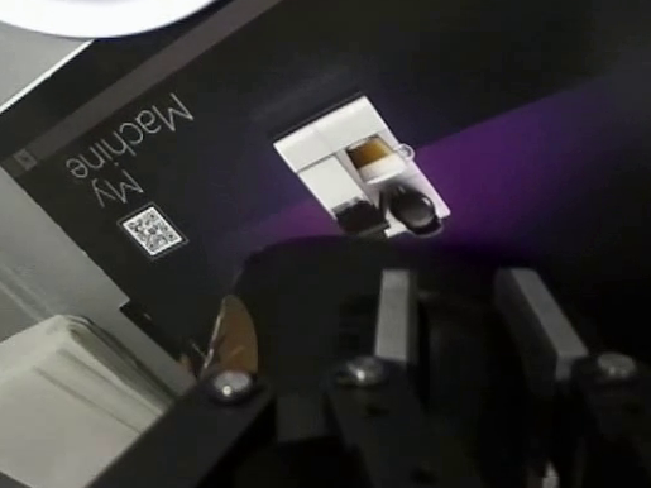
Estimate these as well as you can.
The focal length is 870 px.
depth to the flat black DeLonghi package @ [564, 22]: 20.8 centimetres
pixel [9, 320] z distance from camera: 36.1 centimetres
camera-to-pixel [379, 196] distance: 25.9 centimetres
pixel [278, 477]-to-pixel [244, 239] depth gap: 16.4 centimetres
pixel [322, 63] range from camera: 23.4 centimetres
pixel [82, 104] distance to camera: 26.6 centimetres
depth reading for pixel [250, 468]: 11.8 centimetres
range pixel [9, 320] to the flat black DeLonghi package @ [564, 22]: 25.9 centimetres
